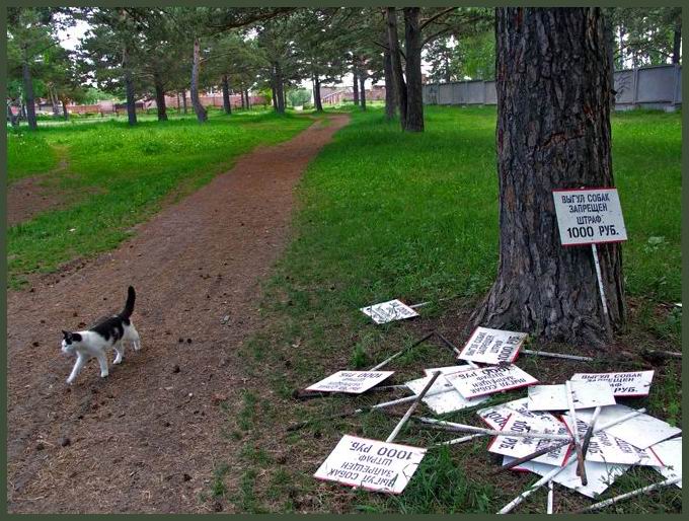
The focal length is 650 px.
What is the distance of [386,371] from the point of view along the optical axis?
15.0 ft

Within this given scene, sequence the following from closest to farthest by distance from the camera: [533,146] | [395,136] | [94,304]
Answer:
[533,146] → [94,304] → [395,136]

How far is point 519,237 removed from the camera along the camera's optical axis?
4742 millimetres

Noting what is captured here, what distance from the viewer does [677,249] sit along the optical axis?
650 cm

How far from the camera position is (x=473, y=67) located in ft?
190

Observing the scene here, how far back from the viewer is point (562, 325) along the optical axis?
182 inches

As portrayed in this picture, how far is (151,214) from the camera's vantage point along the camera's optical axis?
37.8ft

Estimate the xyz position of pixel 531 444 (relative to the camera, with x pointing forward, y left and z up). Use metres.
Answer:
(3.46, -1.00, -0.98)

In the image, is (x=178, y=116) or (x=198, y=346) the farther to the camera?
(x=178, y=116)

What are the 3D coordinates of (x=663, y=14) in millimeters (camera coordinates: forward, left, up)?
(26031, -12825, 9889)

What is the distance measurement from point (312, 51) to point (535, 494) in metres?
20.7

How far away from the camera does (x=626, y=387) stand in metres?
3.87

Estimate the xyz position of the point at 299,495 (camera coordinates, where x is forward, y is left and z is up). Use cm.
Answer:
(330, 23, -120)

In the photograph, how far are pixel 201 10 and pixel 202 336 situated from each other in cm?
1135

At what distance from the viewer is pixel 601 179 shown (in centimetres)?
459

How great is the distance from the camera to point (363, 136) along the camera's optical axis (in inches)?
875

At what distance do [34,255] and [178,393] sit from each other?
530 centimetres

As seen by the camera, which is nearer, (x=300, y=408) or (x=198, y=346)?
(x=300, y=408)

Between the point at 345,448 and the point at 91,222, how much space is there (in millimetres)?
8498

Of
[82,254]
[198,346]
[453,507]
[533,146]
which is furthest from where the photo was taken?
[82,254]

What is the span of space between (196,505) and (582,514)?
1.88 metres

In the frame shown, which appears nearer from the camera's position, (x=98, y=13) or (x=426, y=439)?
(x=426, y=439)

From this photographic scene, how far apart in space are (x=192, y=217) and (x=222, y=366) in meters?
6.58
